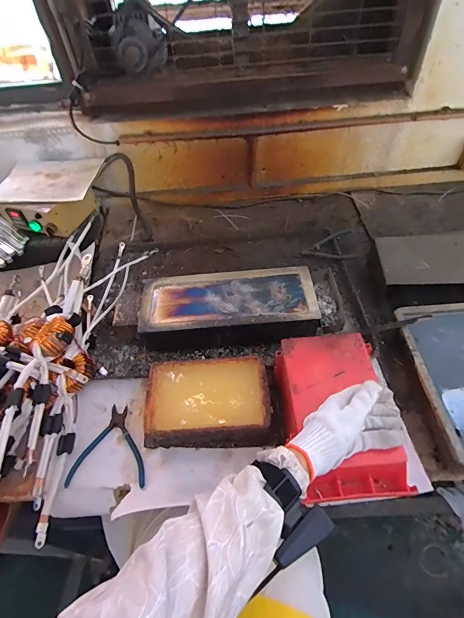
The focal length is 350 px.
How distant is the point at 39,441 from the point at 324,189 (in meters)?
0.98

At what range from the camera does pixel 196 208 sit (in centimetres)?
107.1

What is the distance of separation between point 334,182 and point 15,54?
0.91 metres

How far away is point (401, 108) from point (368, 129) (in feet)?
0.29

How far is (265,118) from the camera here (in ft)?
3.02

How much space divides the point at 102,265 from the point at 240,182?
1.584 feet

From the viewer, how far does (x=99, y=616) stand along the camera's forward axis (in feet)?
0.75

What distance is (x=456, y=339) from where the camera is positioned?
63.3 centimetres

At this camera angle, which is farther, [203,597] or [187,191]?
[187,191]

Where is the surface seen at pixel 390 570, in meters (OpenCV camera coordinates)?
(0.517, 0.854, 1.130)

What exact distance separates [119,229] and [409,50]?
885mm

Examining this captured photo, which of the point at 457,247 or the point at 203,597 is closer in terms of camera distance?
the point at 203,597

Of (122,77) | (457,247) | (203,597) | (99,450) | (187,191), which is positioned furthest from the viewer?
(187,191)

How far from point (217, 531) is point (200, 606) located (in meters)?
0.05

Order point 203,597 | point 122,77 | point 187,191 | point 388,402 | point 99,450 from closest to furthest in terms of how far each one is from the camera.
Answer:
1. point 203,597
2. point 388,402
3. point 99,450
4. point 122,77
5. point 187,191

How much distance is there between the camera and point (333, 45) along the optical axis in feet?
2.71

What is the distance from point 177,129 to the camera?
93.0 cm

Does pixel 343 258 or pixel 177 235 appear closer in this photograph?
pixel 343 258

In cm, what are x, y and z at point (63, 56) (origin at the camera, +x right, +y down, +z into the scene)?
(-40.4, -60.7, 83.3)

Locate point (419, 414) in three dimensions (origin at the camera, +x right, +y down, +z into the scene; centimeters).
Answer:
(32.9, 18.6, 60.7)

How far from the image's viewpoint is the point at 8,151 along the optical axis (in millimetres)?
1017

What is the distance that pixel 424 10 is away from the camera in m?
0.77

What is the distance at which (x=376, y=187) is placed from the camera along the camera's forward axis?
1.07 metres
